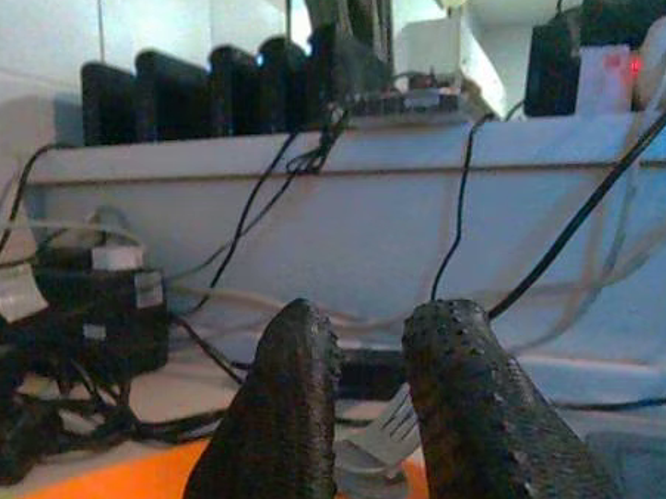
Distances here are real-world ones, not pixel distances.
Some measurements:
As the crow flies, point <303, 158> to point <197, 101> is 30.5 cm.
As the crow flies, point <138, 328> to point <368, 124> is 28.9 cm.
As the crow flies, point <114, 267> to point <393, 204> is 27.3 cm.
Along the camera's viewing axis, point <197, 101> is 68.9 cm out.
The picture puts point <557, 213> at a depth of 46.3 cm.
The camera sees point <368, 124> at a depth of 49.2 cm.
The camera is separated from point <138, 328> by 56.4 cm.
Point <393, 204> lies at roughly 51.7 cm from the camera.
